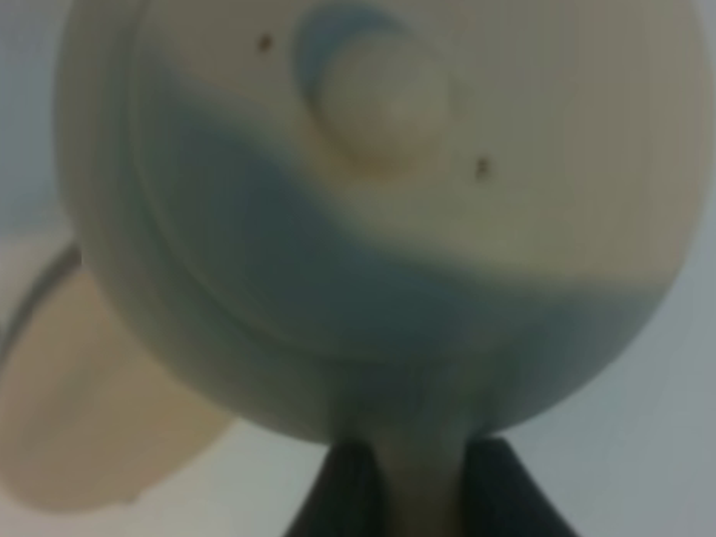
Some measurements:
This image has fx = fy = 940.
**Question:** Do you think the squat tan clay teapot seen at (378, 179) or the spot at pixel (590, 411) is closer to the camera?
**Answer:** The squat tan clay teapot seen at (378, 179) sits closer.

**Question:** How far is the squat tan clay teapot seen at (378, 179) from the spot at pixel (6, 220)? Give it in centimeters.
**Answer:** Close to 11.3 cm.

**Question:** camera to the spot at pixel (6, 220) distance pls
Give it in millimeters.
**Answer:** Somewhere near 224 mm.

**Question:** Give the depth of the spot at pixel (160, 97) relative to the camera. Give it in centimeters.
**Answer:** Maybe 15.2 cm.

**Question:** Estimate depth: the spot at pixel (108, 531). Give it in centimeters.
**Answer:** The spot at pixel (108, 531) sits about 33.4 cm away.

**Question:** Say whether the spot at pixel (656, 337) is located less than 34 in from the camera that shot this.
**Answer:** Yep.

